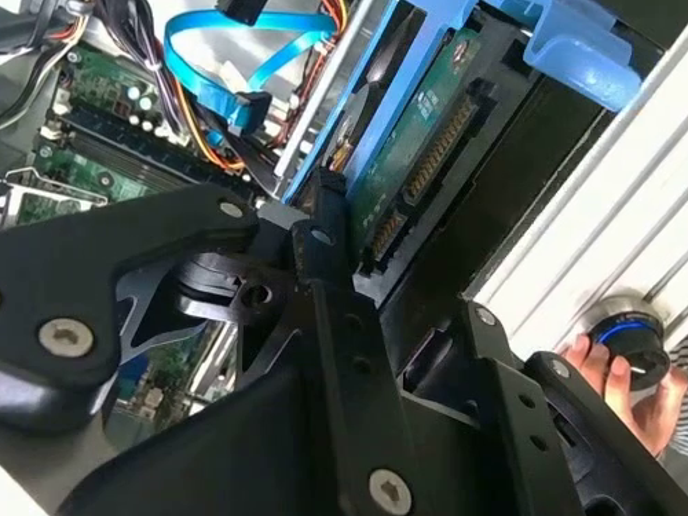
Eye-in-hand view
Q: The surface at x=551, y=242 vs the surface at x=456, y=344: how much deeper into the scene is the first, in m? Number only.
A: 0.316
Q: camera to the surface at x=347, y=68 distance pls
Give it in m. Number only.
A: 0.226
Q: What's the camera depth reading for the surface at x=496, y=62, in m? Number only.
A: 0.113
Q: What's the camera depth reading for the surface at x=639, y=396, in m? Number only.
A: 0.454
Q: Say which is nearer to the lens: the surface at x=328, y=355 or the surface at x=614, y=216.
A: surface at x=328, y=355
